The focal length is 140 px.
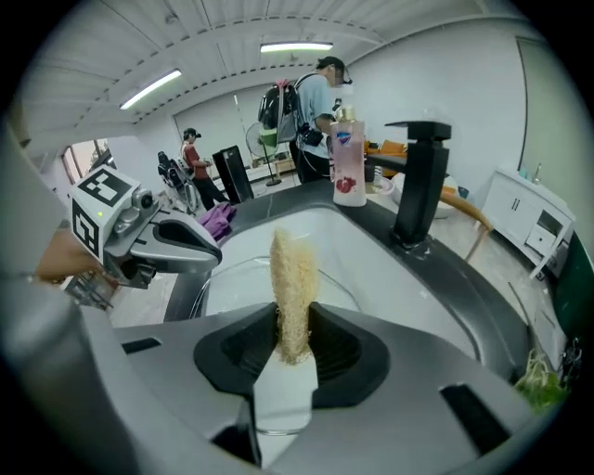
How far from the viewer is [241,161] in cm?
212.9

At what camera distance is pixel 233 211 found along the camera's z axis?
1.417 feet

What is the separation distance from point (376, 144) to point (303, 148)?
2949mm

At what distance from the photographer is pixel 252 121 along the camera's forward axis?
2988 mm

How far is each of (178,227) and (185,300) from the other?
13.8 cm

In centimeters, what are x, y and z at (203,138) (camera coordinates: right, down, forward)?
(-247.6, -257.0, 287.0)

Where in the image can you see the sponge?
(293, 278)

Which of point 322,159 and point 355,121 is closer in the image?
point 355,121

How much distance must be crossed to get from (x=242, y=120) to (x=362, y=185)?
418.7cm

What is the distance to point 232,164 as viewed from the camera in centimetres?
210.6

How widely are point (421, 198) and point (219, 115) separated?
4492 millimetres

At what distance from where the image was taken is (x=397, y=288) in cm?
18.5

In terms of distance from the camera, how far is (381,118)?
2136mm

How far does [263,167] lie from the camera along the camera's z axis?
3706 millimetres

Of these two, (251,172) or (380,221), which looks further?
(251,172)

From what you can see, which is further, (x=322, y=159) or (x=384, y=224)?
(x=322, y=159)

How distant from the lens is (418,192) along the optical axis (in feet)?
0.483

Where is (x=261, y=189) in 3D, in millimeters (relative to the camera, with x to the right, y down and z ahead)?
(-849, -1085, 3188)
